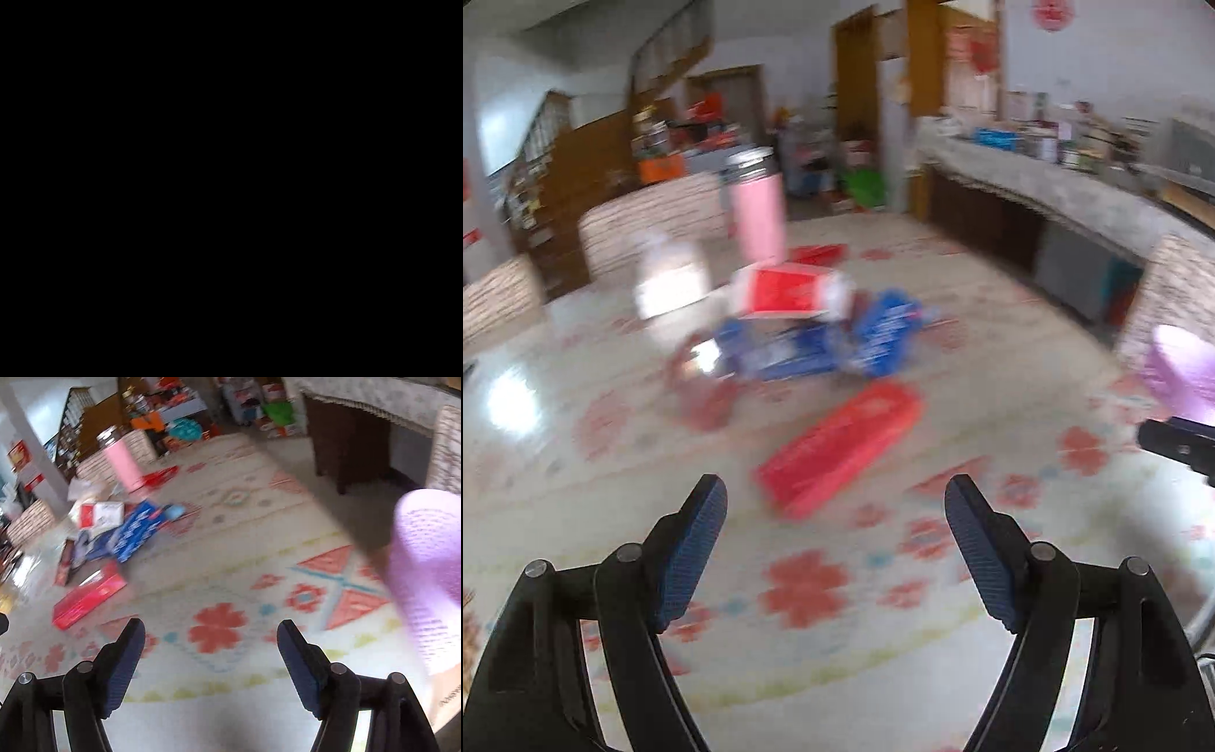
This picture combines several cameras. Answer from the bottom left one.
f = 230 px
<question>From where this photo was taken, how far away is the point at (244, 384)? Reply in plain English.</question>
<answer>About 116.0 inches from the camera.</answer>
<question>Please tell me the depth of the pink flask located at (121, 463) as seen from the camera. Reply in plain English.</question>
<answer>Estimated at 18.8 inches.</answer>
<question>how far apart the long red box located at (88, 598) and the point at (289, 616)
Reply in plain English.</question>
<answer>Around 10.1 inches, point to point.</answer>
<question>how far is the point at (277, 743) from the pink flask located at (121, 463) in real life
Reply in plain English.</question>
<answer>Best guess: 23.9 inches.</answer>
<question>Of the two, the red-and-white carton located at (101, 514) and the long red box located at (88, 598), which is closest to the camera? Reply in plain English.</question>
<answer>The long red box, I think.</answer>
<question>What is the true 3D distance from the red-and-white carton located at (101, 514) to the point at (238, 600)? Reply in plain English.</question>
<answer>10.6 inches or so.</answer>
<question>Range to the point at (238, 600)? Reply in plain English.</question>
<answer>8.5 inches or so.</answer>
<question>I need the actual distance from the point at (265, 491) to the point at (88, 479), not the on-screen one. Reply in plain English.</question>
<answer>Close to 39.8 inches.</answer>
